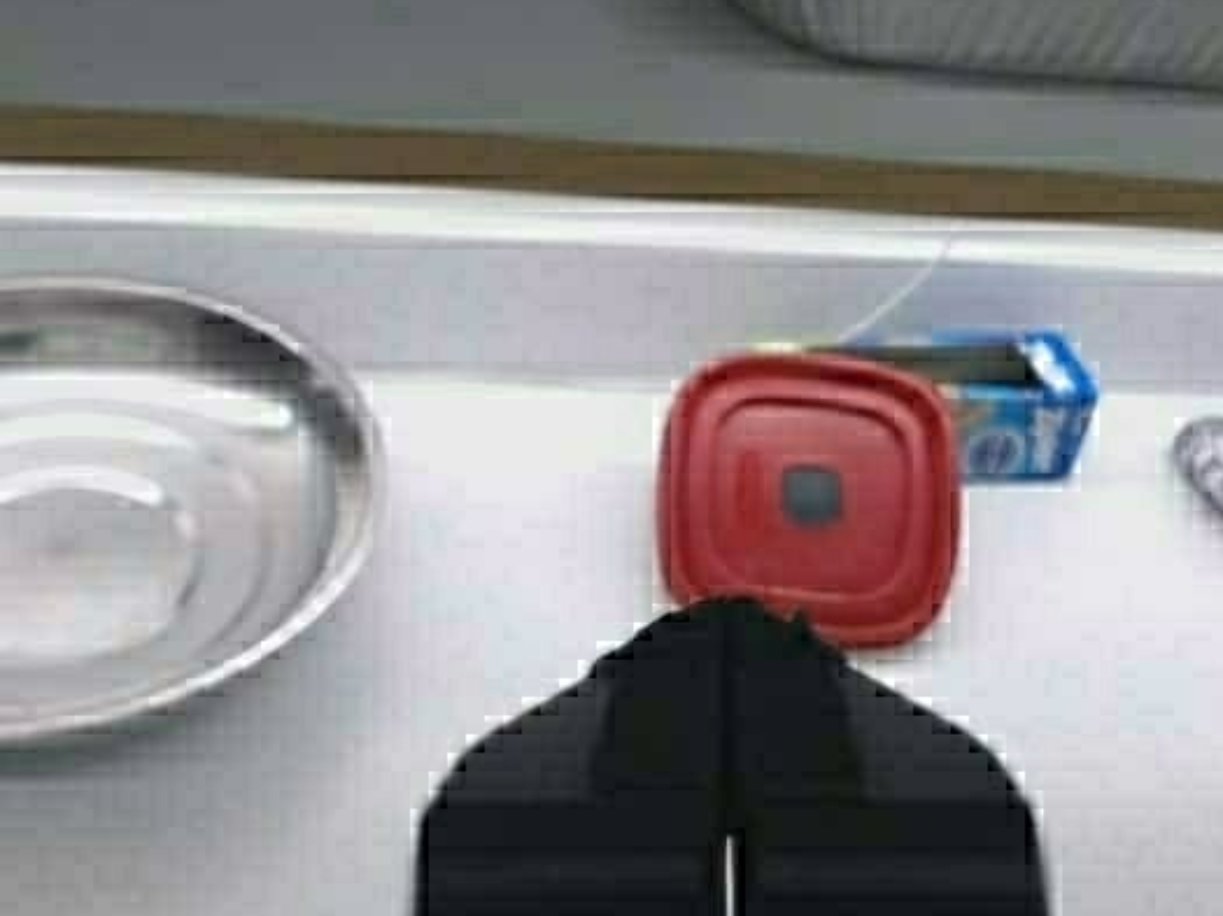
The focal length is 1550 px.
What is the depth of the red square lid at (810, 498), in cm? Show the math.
Actual size ~ 13.5 cm
Opposite edges: (661, 490), (959, 506)
Apparent size = sqrt((959 - 661)**2 + (506 - 490)**2) = 298 px
Depth = focal length * actual size / apparent size = 1550 * 13.5 / 298 = 70.2 cm
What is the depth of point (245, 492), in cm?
67.7
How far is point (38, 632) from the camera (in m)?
0.613
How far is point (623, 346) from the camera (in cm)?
76.2
